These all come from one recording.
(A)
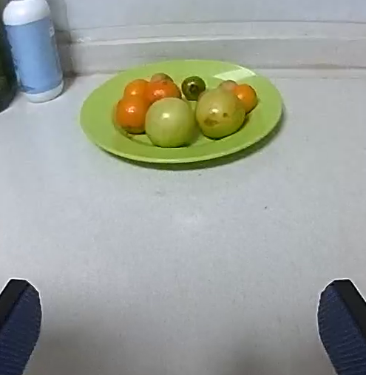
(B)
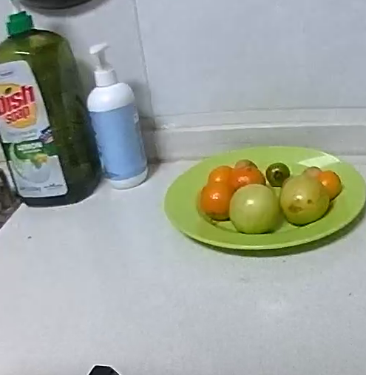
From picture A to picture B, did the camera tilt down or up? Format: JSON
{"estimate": "up"}

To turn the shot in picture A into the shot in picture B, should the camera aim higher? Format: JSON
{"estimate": "yes"}

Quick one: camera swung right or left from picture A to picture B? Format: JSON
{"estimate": "left"}

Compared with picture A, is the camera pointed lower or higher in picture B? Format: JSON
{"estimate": "higher"}

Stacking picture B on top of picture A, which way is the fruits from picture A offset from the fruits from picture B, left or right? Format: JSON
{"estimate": "left"}

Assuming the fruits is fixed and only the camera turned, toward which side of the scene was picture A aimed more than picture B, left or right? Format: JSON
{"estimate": "right"}

